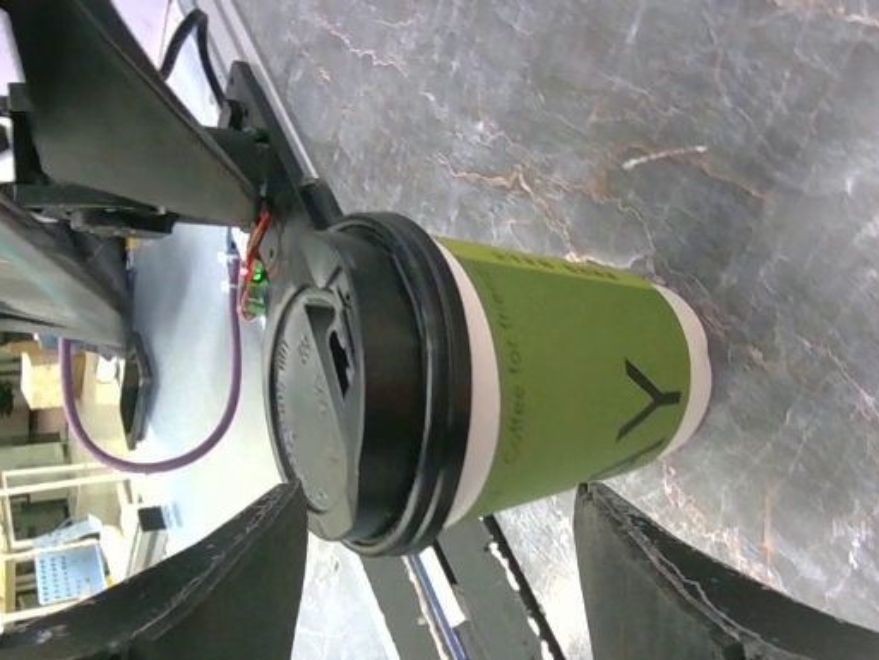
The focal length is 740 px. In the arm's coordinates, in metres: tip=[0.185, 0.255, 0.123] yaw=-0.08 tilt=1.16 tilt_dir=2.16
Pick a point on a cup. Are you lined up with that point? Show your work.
Cup: at (489, 376)
Going straight down, the gripper lands at: (768, 451)
Offset right in the image ≈ -0.006 m
Offset up in the image ≈ 0.024 m
Image right, in the arm's axes = (cos(yaw), sin(yaw)) = (cos(-0.08), sin(-0.08)) = (0.997, -0.080)
Image up, in the arm's axes = (-sin(yaw), cos(yaw)) = (0.080, 0.997)
Move = offset right × image right + offset up × image up = -0.006 × (0.997, -0.080) + 0.024 × (0.080, 0.997) = (-0.004, 0.024) m
Goal = tip + move = (0.185, 0.255) + (-0.004, 0.024) = (0.181, 0.279) m
Length of the move = √((-0.004)² + 0.024²) = 0.024 m
Lined up (within 0.02 m)? 0.024 ≥ 0.02, so no
